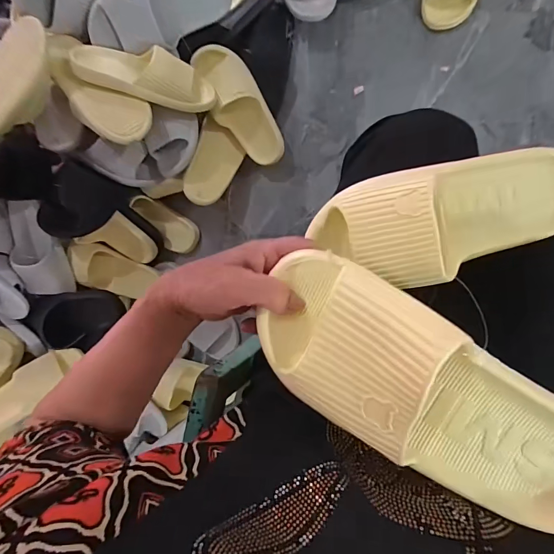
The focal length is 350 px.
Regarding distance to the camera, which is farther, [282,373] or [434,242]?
[434,242]

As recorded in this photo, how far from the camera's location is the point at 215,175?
2.464ft

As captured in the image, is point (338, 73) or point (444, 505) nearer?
point (444, 505)

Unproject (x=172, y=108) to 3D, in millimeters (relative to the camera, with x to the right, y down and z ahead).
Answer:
(-196, -315, 653)

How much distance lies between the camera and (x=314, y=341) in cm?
23.2

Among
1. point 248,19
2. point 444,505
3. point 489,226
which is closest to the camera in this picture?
point 444,505

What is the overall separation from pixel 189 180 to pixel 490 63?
2.224 ft

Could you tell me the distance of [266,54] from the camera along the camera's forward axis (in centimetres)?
74.4

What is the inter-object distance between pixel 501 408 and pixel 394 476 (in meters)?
0.085

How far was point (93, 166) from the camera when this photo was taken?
709 millimetres

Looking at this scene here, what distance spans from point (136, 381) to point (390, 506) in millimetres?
219

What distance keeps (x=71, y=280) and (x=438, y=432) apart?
800mm

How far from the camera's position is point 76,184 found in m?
0.710

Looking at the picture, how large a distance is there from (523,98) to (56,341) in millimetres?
1131

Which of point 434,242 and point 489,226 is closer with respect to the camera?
point 434,242

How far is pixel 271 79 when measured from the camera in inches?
30.09

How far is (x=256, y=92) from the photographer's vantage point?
0.696 metres

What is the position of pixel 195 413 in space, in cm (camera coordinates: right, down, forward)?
(-7.6, 12.6, 32.4)

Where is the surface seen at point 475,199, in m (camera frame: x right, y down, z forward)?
(0.185, -0.072, 0.324)

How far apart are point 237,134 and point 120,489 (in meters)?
0.689

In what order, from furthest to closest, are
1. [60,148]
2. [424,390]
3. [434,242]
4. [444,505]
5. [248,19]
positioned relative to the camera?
[248,19]
[60,148]
[434,242]
[444,505]
[424,390]

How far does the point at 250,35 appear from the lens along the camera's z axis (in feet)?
2.344

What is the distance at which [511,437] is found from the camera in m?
0.230
